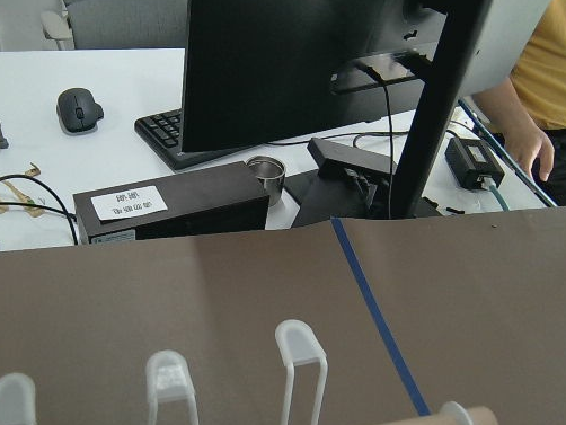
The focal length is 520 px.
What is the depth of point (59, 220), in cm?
68.9
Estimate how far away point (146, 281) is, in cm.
48.3
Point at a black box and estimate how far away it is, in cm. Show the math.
Location: (219, 198)
Opposite edges: (76, 213), (267, 193)
Size in the image = sqrt((267 - 76)^2 + (213 - 193)^2) = 192 px
True size ≈ 23.0 cm
Depth = focal length * true size / size in the image = 520 * 23.0 / 192 = 62.3 cm
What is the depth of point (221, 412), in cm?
39.5
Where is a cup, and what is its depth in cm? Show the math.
Location: (270, 170)
Opposite edges: (260, 155), (280, 193)
Size in the image = sqrt((280 - 260)^2 + (193 - 155)^2) = 43 px
True size ≈ 6.2 cm
Depth = focal length * true size / size in the image = 520 * 6.2 / 43 = 75.0 cm
